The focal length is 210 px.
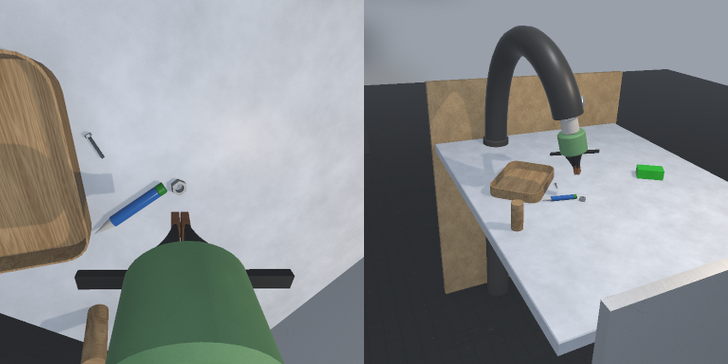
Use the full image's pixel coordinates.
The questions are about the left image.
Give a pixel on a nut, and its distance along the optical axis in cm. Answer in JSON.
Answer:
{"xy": [182, 189], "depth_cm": 24.4}

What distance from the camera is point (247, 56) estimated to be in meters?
0.22

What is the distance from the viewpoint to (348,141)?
29.5 centimetres

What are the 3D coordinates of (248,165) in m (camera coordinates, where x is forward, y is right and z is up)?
(0.264, 0.081, 0.020)

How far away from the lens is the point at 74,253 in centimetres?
21.8

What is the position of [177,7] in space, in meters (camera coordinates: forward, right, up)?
(0.184, -0.005, 0.149)

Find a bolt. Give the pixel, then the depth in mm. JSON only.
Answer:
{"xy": [94, 144], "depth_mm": 198}

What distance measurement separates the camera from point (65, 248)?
22.5 centimetres

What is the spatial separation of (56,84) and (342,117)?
12.69 inches

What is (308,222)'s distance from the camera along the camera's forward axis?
1.096 feet

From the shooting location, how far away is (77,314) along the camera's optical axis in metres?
0.27

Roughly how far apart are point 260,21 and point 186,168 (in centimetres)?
15.7

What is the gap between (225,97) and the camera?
0.736ft

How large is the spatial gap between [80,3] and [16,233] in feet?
0.73

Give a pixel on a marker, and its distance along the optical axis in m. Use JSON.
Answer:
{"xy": [134, 207], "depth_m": 0.226}

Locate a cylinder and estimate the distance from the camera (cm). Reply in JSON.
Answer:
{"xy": [95, 339], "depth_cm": 23.5}

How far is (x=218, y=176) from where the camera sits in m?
0.26

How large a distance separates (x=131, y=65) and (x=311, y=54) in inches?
7.50
